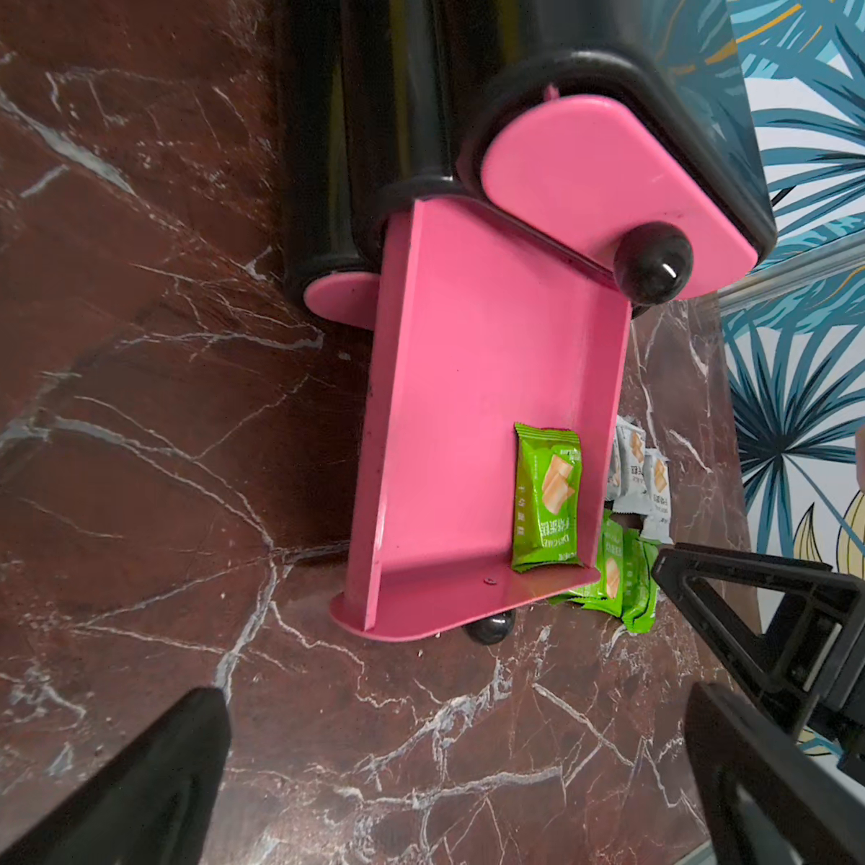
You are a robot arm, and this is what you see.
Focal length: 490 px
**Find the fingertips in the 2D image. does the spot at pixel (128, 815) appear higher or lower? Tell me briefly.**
The spot at pixel (128, 815) is lower in the 2D image.

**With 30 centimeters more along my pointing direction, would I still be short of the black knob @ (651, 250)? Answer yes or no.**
No

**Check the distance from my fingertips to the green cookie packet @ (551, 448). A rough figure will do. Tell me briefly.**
Around 20 centimeters, I'd say.

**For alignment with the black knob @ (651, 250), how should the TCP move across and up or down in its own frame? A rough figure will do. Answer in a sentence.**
Jog 8 centimeters right and 6 centimeters up.

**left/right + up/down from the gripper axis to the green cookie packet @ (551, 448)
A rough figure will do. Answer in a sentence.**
It's 6 centimeters right and 5 centimeters down in the gripper's frame.

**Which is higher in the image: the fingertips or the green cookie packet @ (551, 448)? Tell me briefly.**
The green cookie packet @ (551, 448) is higher in the image.

